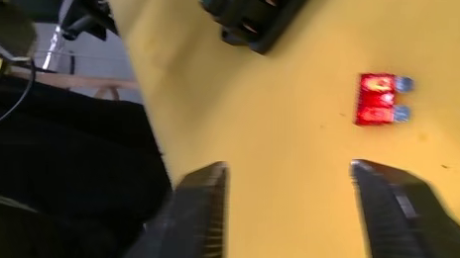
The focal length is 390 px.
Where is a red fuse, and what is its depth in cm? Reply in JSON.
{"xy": [379, 97], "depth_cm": 13.4}
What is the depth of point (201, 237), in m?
0.064
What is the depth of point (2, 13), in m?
0.203
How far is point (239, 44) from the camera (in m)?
0.194
